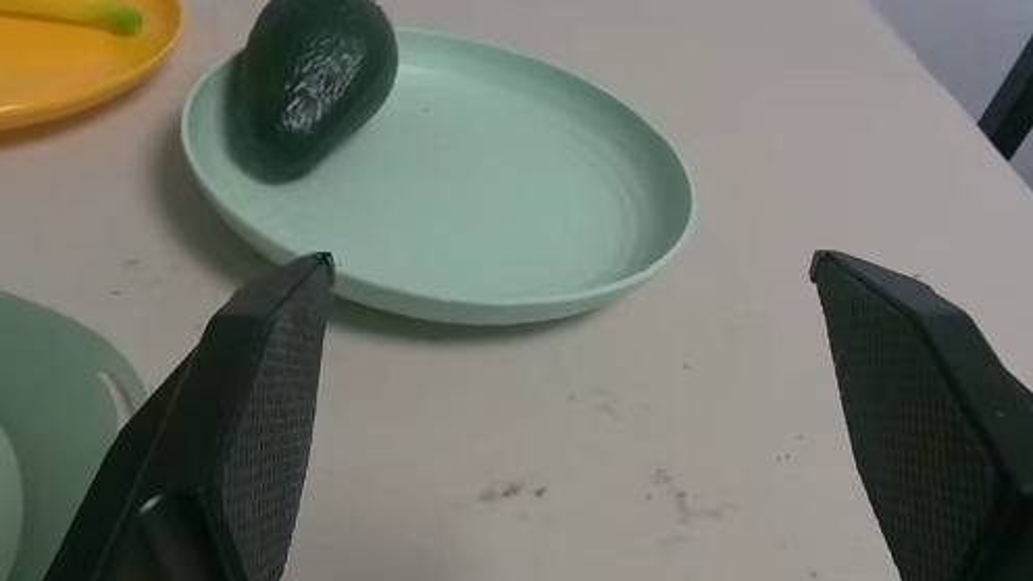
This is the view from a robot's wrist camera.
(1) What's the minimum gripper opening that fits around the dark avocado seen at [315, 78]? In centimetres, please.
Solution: Roughly 5.1 cm.
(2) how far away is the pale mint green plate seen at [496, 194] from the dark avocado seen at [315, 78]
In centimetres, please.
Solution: Roughly 8.2 cm.
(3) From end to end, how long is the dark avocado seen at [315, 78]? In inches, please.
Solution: Roughly 3.0 in.
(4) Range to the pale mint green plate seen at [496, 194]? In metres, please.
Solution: Roughly 0.317 m.
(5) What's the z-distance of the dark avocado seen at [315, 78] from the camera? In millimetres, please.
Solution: Roughly 279 mm.
